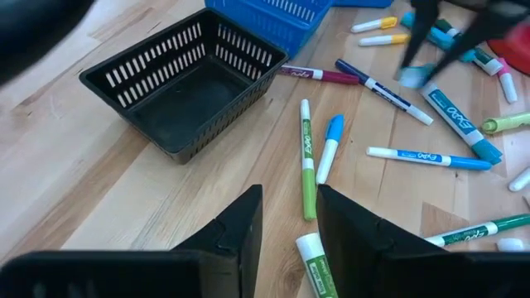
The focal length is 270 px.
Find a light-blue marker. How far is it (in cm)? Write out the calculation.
Pixel: (448, 161)
Opposite edges: (367, 151), (491, 166)
Size in pixels = sqrt((491 - 367)^2 + (166 - 151)^2) = 125 px
Actual size ≈ 13.5 cm
Depth = focal length * actual size / size in pixels = 270 * 13.5 / 125 = 29.2 cm
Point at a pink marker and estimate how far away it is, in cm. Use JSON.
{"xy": [326, 75], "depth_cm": 32.7}
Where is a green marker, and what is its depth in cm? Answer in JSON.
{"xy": [308, 164], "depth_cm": 25.3}
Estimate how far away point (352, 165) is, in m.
0.271
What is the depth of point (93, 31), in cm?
32.3
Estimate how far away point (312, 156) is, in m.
0.261
